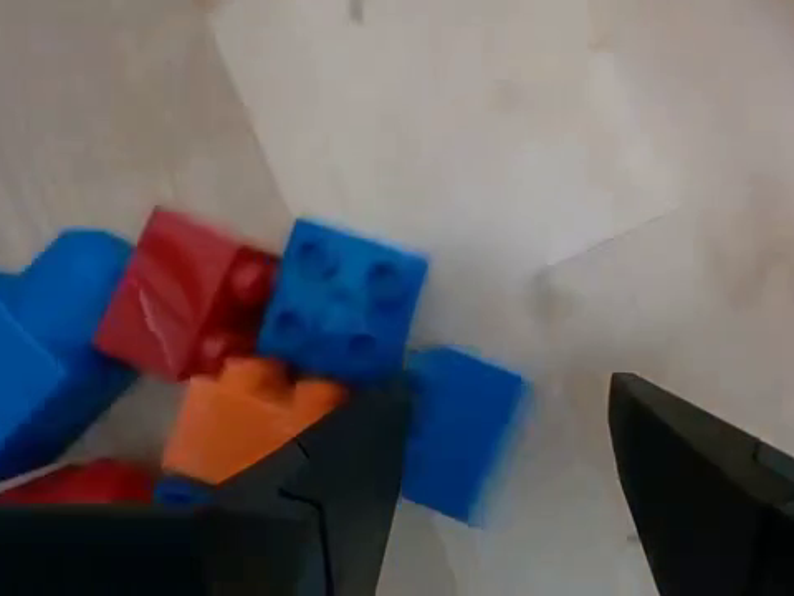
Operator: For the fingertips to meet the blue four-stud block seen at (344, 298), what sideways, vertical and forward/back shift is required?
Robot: Head 3.6 centimetres left, 1.4 centimetres up and 1.7 centimetres forward.
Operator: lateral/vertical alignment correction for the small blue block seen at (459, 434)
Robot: Correction is 1.0 centimetres left and 0.9 centimetres down.
